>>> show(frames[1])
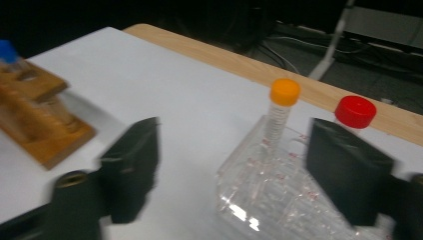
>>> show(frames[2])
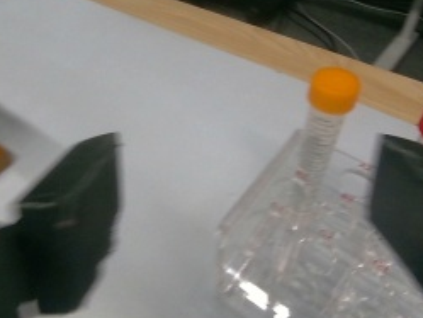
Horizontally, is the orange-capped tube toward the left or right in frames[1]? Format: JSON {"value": "right"}
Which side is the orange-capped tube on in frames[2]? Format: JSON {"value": "right"}
